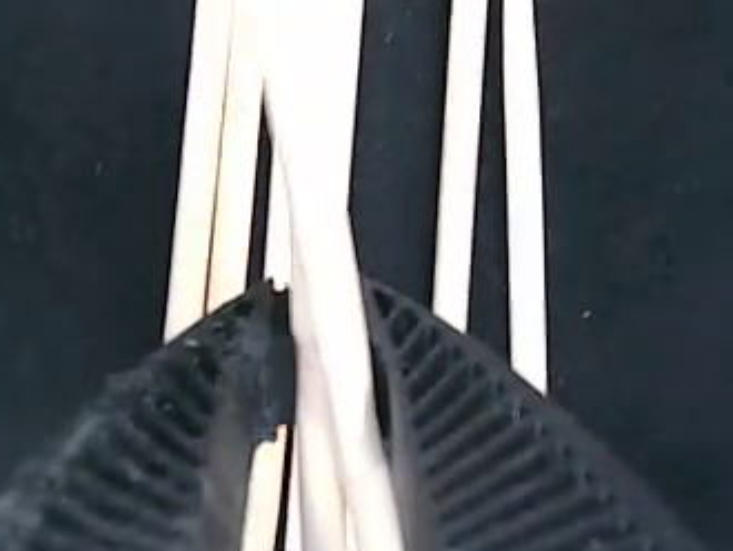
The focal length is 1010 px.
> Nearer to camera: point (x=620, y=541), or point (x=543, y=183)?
point (x=620, y=541)
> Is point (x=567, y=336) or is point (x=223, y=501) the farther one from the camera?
point (x=567, y=336)
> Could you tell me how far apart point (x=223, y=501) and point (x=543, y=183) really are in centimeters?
8.7cm
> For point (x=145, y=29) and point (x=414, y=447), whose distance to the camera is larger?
point (x=145, y=29)
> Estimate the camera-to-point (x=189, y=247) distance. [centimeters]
16.3cm
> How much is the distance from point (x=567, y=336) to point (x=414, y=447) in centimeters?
7.0cm
